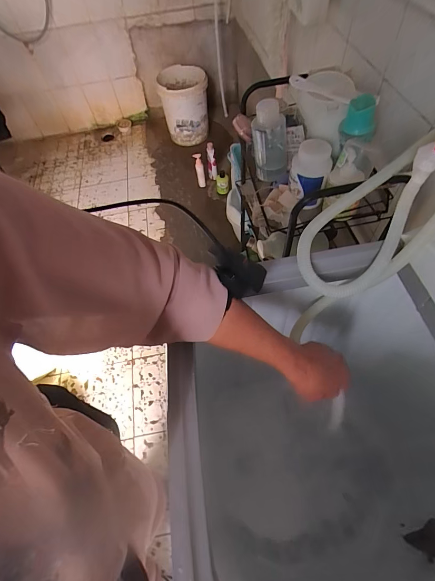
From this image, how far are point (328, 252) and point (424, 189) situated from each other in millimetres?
272

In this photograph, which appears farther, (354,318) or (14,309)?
(354,318)

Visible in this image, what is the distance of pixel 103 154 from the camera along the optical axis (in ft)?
6.126

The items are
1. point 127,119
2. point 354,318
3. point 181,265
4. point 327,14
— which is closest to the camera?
point 181,265

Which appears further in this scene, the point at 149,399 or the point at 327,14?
the point at 149,399

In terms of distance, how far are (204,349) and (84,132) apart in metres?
1.655

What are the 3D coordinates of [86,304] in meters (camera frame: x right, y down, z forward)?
(-0.092, 0.010, 0.220)

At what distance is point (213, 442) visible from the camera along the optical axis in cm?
78.7

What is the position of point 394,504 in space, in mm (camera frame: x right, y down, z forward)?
(380, 458, 671)

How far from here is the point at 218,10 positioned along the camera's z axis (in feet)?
5.168

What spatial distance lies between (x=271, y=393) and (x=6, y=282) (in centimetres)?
77.6

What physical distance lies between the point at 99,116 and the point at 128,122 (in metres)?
0.163

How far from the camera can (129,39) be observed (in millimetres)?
1553

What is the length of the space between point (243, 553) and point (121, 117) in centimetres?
211.5

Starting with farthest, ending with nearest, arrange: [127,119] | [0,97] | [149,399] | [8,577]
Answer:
[127,119] → [0,97] → [149,399] → [8,577]

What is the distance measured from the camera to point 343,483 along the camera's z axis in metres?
0.718

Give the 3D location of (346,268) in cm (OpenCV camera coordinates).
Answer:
(17.7, -3.0, 42.9)

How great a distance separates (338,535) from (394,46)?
3.277ft

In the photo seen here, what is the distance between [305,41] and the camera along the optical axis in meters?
0.946

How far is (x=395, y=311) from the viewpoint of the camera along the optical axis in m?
0.534

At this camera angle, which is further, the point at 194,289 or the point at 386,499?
the point at 386,499

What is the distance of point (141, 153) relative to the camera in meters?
1.897

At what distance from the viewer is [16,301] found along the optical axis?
0.168 m
